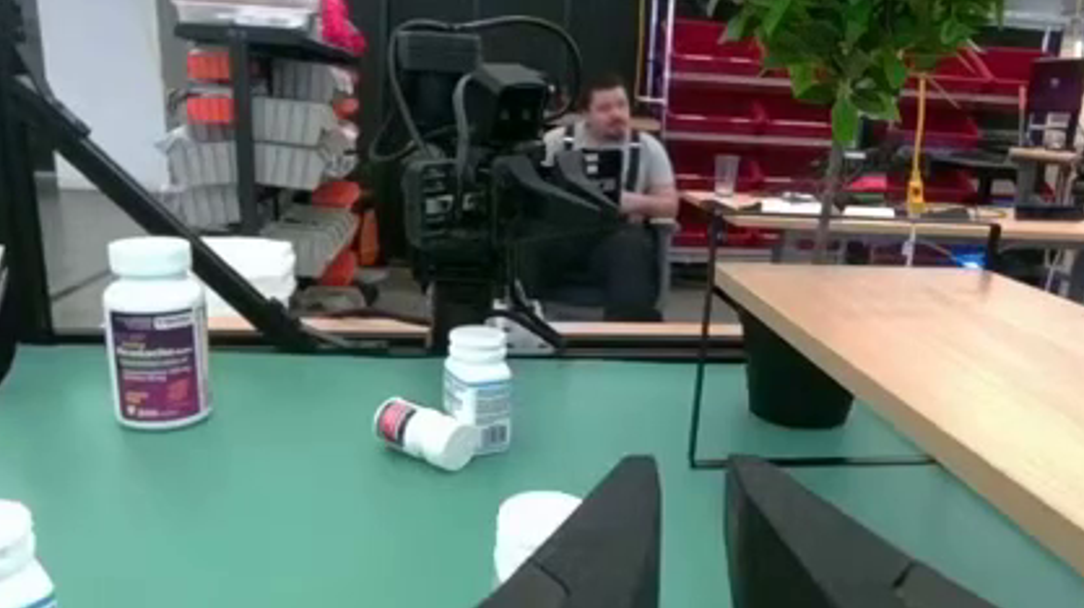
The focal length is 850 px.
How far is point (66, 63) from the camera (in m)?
4.28
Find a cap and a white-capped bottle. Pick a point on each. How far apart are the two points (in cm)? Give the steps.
Cap: pixel (144, 258), depth: about 55.4 cm
White-capped bottle: pixel (479, 372), depth: about 56.9 cm
Gap across the image: about 23.3 cm
Depth gap = 56.9 - 55.4 = 1.5 cm
Straight-line distance = sqrt(gap across the image^2 + depth gap^2) = sqrt(23.3^2 + 1.5^2) = 23.3 cm
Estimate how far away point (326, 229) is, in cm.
291.9
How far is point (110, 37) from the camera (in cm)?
424.0
